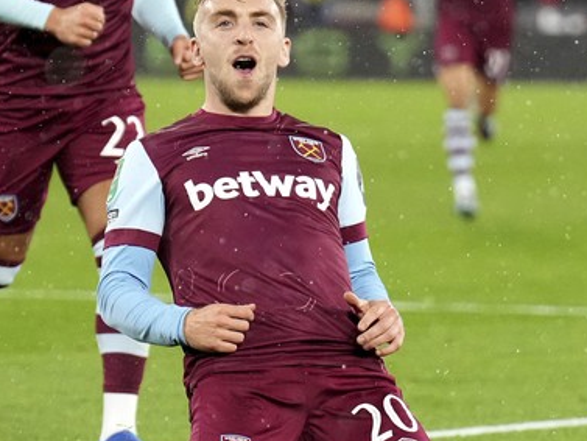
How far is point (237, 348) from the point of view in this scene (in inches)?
461

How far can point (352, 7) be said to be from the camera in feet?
246

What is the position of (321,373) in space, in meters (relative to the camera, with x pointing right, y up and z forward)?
(0.07, -0.39, 11.71)

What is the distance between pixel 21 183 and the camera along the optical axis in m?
16.8

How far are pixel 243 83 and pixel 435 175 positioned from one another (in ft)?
89.6

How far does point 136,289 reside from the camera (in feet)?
39.2

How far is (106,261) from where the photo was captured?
12209 millimetres

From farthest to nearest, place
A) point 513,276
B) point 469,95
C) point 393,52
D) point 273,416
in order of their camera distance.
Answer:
point 393,52
point 469,95
point 513,276
point 273,416

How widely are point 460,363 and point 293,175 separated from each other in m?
7.64

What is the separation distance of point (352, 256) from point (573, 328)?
975 cm

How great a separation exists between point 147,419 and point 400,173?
73.9ft

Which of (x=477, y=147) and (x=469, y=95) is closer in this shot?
(x=469, y=95)

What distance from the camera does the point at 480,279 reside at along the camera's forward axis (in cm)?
2596

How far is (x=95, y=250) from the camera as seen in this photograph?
53.4 ft

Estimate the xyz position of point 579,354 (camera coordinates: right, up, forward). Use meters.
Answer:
(1.26, -0.59, 20.38)

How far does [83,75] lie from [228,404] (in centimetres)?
525

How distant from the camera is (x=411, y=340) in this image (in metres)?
21.2

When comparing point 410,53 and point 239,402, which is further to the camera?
point 410,53

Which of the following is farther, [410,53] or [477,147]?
[410,53]

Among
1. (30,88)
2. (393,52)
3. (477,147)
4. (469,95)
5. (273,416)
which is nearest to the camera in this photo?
(273,416)

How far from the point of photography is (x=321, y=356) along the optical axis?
11.8m

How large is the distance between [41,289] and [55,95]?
850 centimetres

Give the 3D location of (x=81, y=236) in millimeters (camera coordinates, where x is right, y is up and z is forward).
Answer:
(-1423, -105, 30992)
